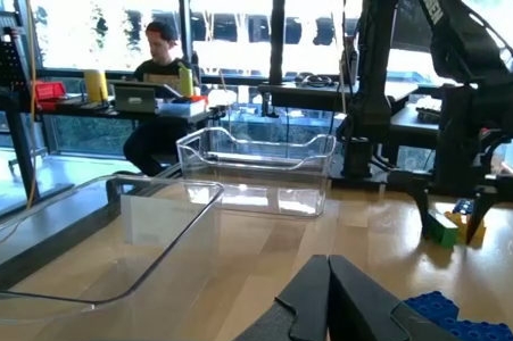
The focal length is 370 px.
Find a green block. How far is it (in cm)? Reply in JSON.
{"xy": [443, 229], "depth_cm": 53.3}
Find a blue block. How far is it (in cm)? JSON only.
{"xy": [435, 307], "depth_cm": 36.3}
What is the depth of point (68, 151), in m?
3.76
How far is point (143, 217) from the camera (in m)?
0.45
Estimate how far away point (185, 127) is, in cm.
248.6
